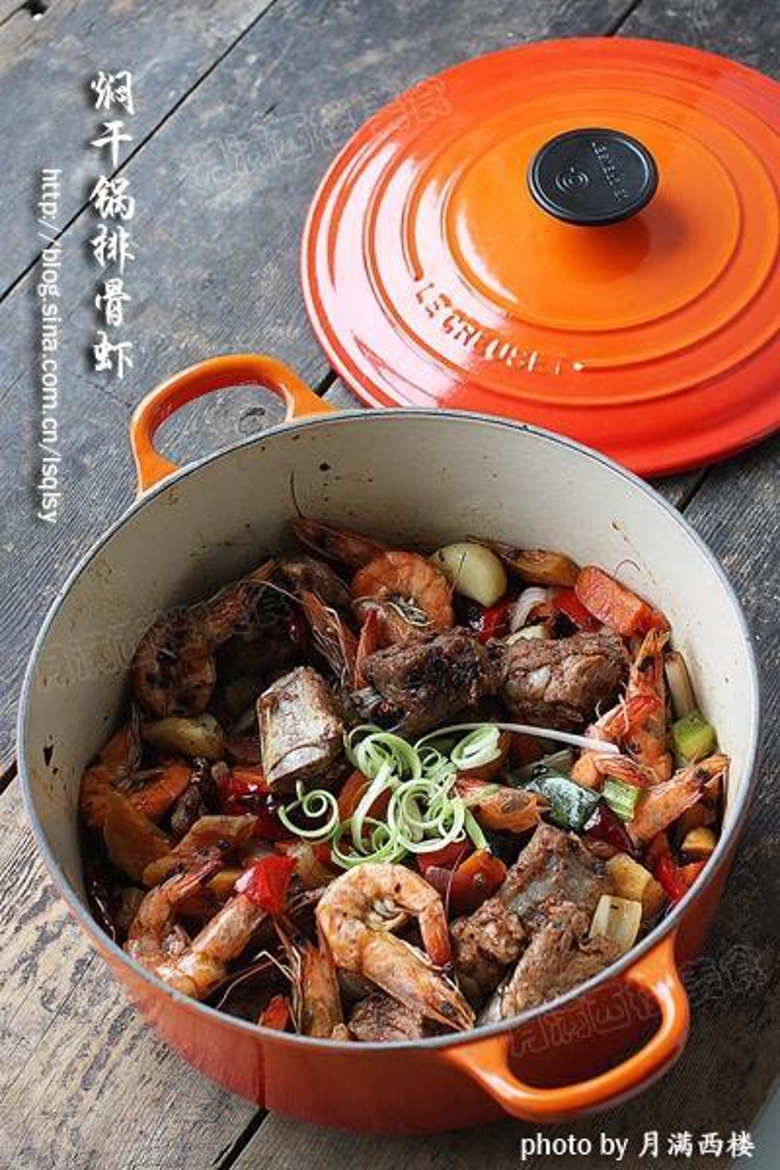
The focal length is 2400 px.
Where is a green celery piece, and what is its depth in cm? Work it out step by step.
Location: (564, 798)
Opposite edges: (535, 775), (589, 818)
Size in the image = sqrt((589 - 535)**2 + (818 - 775)**2) = 69 px
Real size ~ 2.3 cm
Depth = focal length * real size / size in the image = 2400 * 2.3 / 69 = 80.0 cm
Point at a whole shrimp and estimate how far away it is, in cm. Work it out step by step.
Location: (385, 952)
Opposite edges: (342, 876), (467, 1026)
Size in the image = sqrt((467 - 342)**2 + (1026 - 876)**2) = 195 px
Real size ~ 6.1 cm
Depth = focal length * real size / size in the image = 2400 * 6.1 / 195 = 75.1 cm
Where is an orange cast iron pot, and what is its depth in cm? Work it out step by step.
Location: (400, 507)
Opposite edges: (242, 355), (541, 1116)
Size in the image = sqrt((541 - 242)**2 + (1116 - 355)**2) = 818 px
Real size ~ 27.2 cm
Depth = focal length * real size / size in the image = 2400 * 27.2 / 818 = 79.8 cm
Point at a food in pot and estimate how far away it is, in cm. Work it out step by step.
Location: (402, 786)
Opposite edges: (86, 845), (712, 734)
Size in the image = sqrt((712 - 86)**2 + (845 - 734)**2) = 636 px
Real size ~ 21.2 cm
Depth = focal length * real size / size in the image = 2400 * 21.2 / 636 = 80.0 cm
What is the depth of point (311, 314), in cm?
93.9
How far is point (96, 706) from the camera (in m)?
0.82
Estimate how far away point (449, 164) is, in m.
0.95
